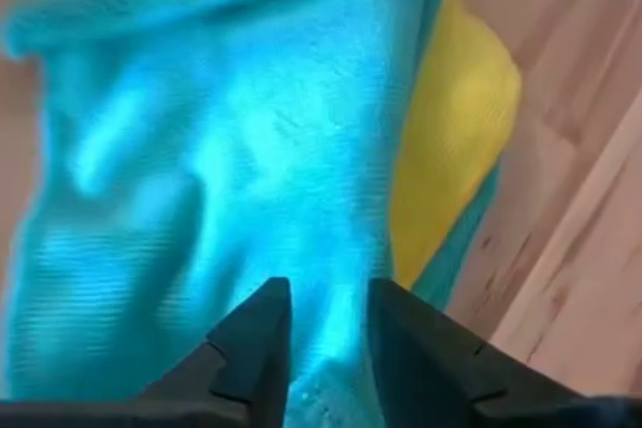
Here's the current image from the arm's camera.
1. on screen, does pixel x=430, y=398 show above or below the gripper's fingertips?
below
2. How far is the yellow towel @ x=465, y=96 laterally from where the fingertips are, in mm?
right 53 millimeters
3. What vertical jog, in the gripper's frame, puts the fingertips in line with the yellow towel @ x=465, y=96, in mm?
up 35 millimeters
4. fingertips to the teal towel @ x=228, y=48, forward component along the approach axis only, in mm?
~78 millimeters
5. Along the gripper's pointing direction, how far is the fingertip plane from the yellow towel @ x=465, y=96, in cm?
~8.8 centimeters
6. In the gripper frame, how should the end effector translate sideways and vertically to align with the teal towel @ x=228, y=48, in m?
left 0.030 meters, up 0.051 meters
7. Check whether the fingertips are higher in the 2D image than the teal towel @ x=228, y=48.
no
